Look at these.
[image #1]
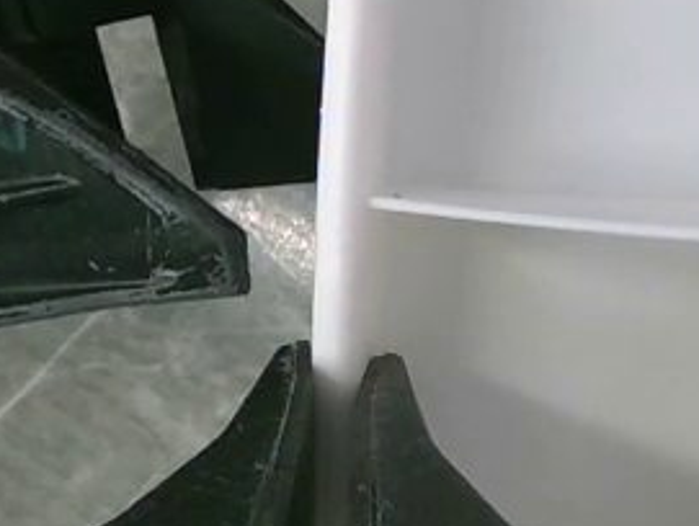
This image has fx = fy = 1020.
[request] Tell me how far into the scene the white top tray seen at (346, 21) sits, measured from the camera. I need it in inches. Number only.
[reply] 5.0
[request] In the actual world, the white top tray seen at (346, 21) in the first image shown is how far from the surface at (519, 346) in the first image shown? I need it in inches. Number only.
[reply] 2.3
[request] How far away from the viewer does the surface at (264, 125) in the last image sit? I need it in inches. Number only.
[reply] 10.7
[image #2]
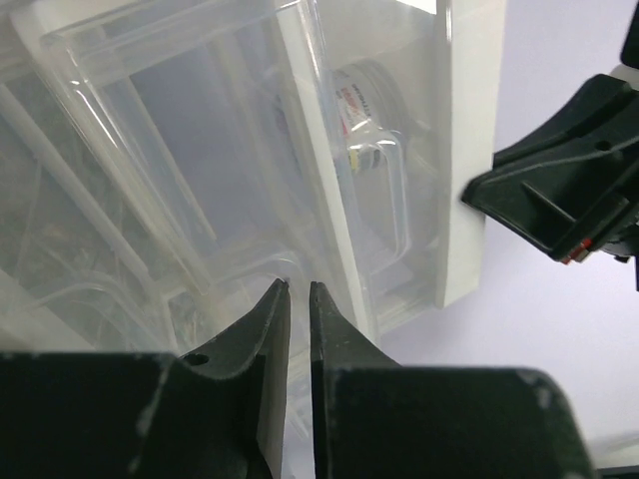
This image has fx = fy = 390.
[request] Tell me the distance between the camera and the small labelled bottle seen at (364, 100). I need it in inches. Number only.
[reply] 7.5
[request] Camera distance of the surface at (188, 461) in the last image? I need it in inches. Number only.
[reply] 1.8
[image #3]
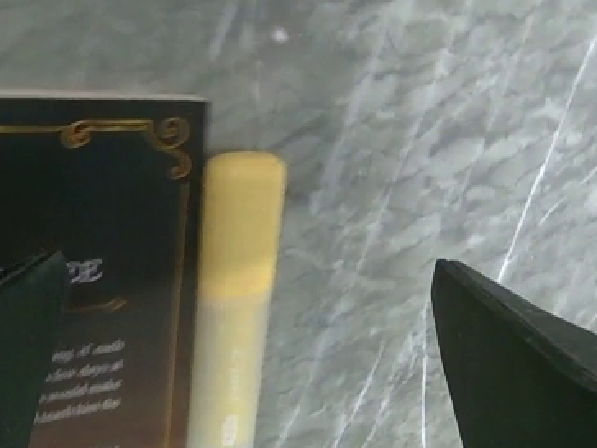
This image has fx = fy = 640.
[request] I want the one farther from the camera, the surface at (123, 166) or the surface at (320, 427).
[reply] surface at (320, 427)
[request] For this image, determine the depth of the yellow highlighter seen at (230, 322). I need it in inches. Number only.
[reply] 7.7
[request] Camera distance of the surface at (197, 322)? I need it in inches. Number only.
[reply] 7.7
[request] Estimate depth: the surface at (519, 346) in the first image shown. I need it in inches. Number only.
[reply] 6.2
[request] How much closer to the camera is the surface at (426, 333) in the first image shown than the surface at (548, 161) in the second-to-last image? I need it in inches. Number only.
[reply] 2.2
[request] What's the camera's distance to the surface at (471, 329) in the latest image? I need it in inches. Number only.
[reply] 4.8
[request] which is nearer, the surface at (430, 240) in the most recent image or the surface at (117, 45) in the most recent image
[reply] surface at (117, 45) in the most recent image
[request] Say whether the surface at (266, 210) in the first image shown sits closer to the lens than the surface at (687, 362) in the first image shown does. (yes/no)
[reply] no
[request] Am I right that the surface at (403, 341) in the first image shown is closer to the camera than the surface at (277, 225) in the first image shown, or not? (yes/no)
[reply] yes
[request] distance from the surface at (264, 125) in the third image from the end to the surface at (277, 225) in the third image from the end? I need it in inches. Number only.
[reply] 6.4
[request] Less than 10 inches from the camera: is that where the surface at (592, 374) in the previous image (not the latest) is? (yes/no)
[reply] no
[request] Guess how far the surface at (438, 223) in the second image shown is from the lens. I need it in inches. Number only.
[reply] 8.6
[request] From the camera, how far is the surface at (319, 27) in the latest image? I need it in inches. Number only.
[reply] 7.6
